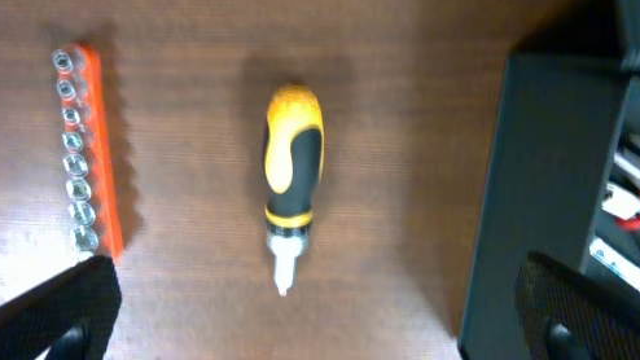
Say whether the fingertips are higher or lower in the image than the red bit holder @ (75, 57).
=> In the image, the fingertips appear lower than the red bit holder @ (75, 57).
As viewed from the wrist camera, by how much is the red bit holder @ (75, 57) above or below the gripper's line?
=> About 0.015 m up.
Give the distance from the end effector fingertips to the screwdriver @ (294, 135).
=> The screwdriver is 0.102 m away.
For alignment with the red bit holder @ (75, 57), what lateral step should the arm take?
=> Maybe 0.116 m to the left.
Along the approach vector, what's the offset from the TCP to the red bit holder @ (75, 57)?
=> Something like 0.123 m.
